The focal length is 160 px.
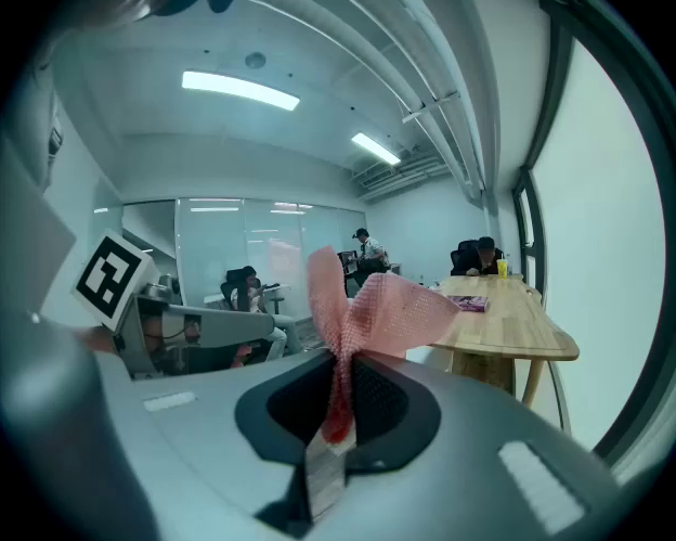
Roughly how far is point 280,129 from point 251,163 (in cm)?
78.6

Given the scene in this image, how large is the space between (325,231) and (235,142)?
2.576 meters

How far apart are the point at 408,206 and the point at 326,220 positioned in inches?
84.47

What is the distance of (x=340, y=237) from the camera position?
157.46 inches

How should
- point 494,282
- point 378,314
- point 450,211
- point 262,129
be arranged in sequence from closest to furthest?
point 378,314 < point 494,282 < point 262,129 < point 450,211

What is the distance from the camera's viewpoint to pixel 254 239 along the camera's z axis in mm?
2623

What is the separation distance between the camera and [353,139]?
1.977 metres

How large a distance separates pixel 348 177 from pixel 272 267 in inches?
127.23

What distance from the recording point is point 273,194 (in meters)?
2.811

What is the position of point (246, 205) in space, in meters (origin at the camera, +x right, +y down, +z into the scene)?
(-1.603, -1.127, 2.531)

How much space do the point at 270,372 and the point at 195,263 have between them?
281.7 cm

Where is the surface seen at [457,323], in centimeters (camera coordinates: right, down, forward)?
(49.5, 22.3, 56.6)

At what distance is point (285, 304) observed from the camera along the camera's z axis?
2.929 m

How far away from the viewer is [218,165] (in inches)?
82.30

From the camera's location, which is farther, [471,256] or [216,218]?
[216,218]

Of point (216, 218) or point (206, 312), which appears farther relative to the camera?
point (216, 218)

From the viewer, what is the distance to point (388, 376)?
0.067 meters

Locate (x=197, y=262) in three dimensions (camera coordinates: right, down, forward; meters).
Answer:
(-2.077, -0.105, 1.998)

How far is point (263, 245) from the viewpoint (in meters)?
2.740

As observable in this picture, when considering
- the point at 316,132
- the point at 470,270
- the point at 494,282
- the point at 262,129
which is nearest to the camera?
the point at 494,282

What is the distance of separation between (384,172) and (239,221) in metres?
3.306

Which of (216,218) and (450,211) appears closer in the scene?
(216,218)

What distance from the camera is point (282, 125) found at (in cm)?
208.8
